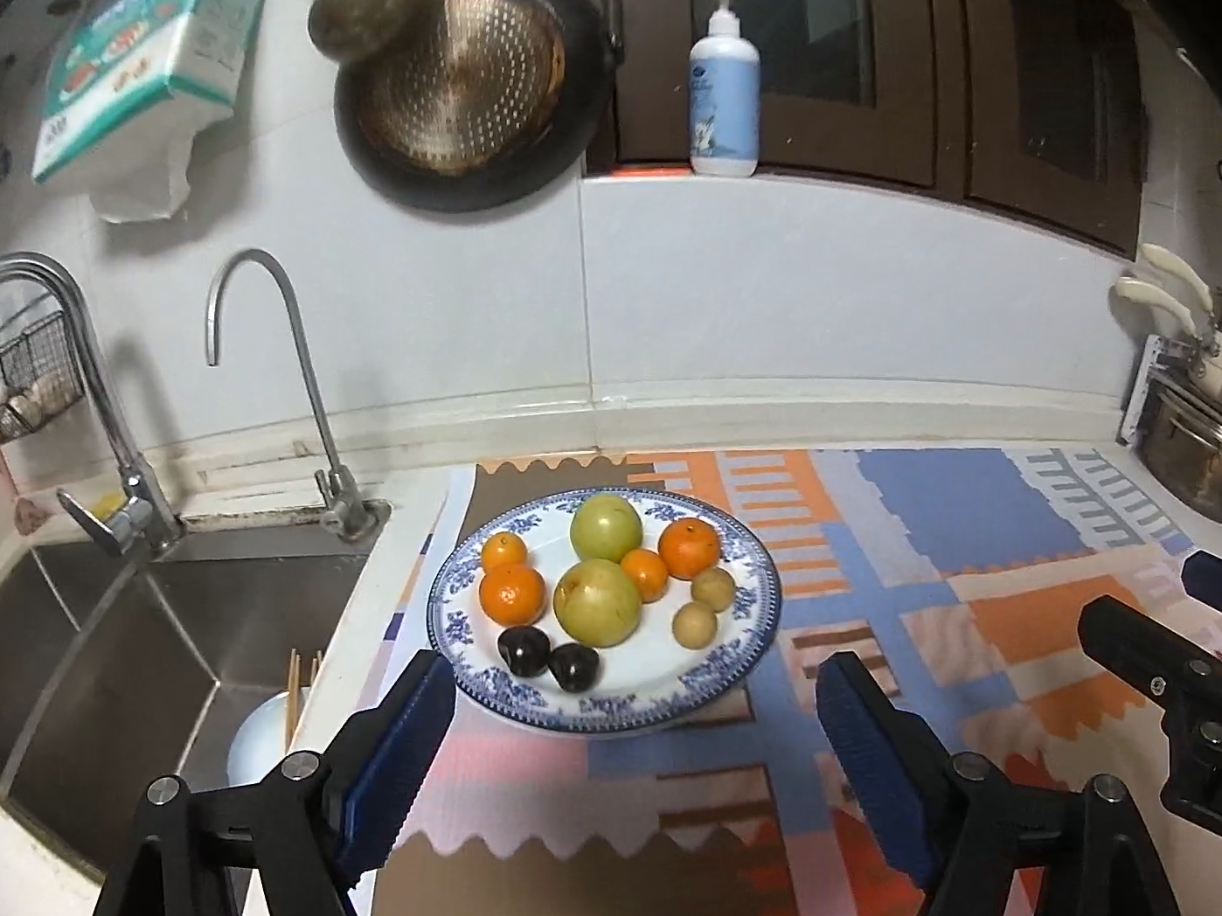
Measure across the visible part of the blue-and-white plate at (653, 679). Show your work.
Physical span ~ 21.4 cm
Edges: (427, 610), (779, 610)
Apparent span = 779 - 427 = 352 px
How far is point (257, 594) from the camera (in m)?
0.422
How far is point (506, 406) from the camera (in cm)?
48.1
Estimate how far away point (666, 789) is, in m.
0.228
